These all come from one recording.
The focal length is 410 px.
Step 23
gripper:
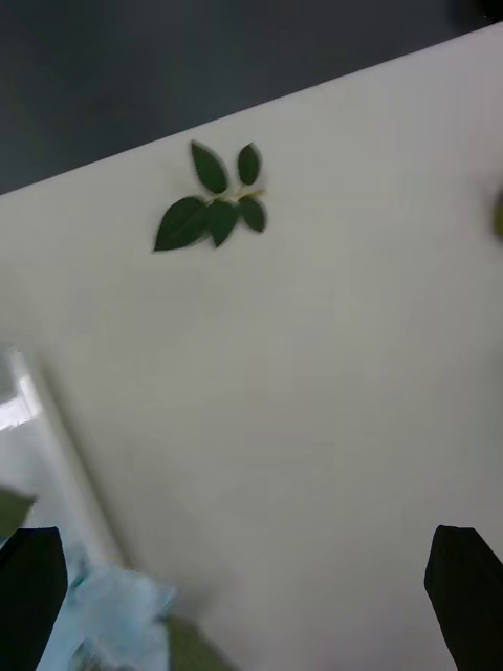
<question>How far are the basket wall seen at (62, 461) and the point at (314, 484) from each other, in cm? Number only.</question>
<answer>21.5</answer>
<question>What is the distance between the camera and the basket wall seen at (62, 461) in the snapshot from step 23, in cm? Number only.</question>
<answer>32.2</answer>
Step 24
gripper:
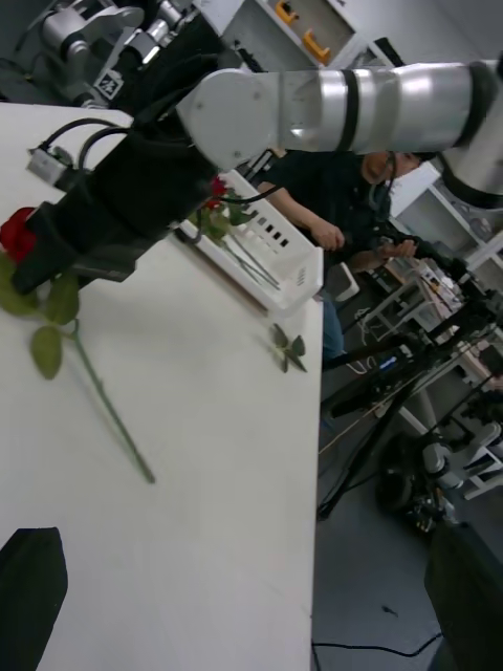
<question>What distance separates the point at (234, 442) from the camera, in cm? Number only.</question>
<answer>51.3</answer>
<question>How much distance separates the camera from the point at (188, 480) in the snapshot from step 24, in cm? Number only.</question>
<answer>42.5</answer>
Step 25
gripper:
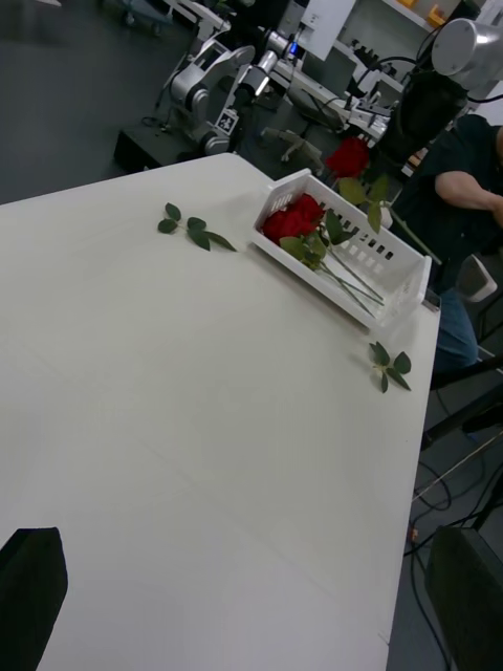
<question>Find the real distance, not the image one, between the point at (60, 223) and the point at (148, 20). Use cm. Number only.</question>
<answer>501.0</answer>
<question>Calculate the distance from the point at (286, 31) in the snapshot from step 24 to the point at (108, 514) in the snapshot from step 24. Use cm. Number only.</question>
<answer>561.1</answer>
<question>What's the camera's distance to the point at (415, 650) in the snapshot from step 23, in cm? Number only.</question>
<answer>33.7</answer>
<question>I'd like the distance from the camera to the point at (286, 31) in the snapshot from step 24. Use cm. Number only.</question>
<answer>461.1</answer>
